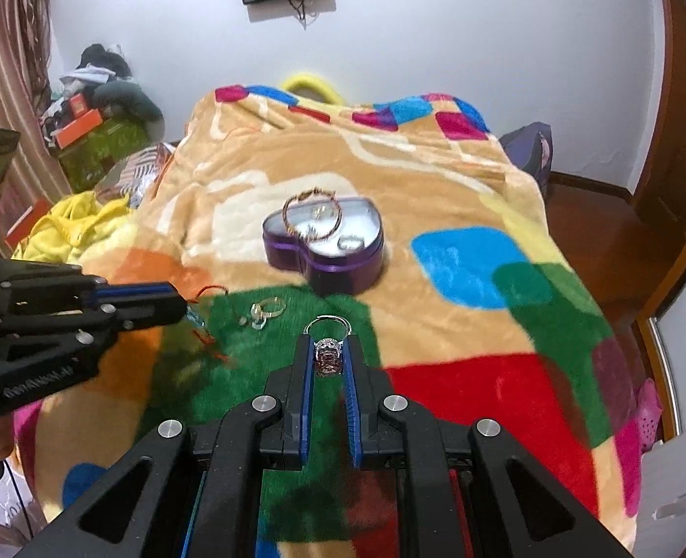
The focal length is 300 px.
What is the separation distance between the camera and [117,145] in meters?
1.205

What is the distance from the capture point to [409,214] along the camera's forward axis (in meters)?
0.287

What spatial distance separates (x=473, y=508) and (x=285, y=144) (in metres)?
0.420

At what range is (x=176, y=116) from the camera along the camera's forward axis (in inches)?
54.05

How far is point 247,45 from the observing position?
1083 millimetres

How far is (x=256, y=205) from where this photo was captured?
0.328 m

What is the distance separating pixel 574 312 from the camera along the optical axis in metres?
0.194

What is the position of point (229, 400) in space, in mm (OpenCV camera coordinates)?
(-66, 72, 159)

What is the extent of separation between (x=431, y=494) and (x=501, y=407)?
4.65 inches

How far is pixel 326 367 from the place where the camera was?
12.1 cm

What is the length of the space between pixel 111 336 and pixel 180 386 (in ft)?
0.242

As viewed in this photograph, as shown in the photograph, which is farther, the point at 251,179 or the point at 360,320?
the point at 251,179

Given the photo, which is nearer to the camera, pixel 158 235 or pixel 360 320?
pixel 360 320

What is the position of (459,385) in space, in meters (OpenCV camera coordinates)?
(0.066, 0.060, 0.154)

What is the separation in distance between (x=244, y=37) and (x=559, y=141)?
171.6 centimetres

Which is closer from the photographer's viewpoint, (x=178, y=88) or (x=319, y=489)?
(x=319, y=489)

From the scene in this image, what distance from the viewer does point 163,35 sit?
0.992 m

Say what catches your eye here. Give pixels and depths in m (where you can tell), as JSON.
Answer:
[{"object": "large stone", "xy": [329, 354], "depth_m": 0.121}, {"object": "brown beaded bracelet", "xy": [311, 214]}, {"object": "multicoloured plush blanket", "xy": [455, 202], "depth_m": 0.299}, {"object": "small pendant", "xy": [258, 323], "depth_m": 0.203}, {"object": "purple heart-shaped tin", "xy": [328, 251]}]
